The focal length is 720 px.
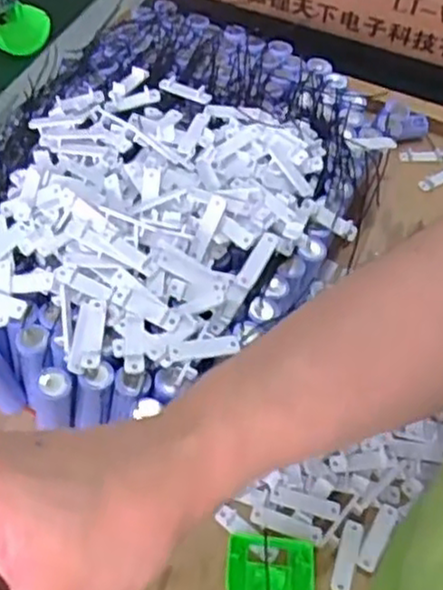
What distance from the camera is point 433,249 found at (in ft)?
1.028

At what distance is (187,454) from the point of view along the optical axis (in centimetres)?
24.7

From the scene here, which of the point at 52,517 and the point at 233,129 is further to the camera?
the point at 233,129

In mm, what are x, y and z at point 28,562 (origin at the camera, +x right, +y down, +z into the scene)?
(-59, 82, 220)

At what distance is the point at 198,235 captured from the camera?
0.391 meters

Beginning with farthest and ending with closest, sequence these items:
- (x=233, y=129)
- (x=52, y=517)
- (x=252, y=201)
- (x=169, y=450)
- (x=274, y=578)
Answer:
(x=233, y=129) → (x=252, y=201) → (x=274, y=578) → (x=169, y=450) → (x=52, y=517)

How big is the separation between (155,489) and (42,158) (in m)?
0.269

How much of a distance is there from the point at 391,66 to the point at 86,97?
291 millimetres

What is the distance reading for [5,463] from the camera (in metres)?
0.223

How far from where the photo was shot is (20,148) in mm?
454

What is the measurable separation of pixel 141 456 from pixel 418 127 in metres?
0.422

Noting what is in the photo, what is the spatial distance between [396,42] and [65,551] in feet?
1.726

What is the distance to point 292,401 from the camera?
267 millimetres

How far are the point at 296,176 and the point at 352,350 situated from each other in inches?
6.75

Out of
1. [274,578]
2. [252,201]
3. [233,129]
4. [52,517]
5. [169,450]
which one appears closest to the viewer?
[52,517]

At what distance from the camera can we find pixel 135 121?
460 mm

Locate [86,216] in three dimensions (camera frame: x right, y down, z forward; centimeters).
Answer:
(-7.5, -4.3, 39.2)

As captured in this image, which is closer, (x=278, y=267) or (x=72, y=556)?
(x=72, y=556)

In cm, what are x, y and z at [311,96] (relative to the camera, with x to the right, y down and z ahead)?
(6.3, -14.0, 50.2)

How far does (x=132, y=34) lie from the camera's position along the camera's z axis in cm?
53.8

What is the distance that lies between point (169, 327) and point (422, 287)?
0.131 m

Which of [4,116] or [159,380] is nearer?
[159,380]

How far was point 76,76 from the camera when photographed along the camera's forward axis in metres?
0.506
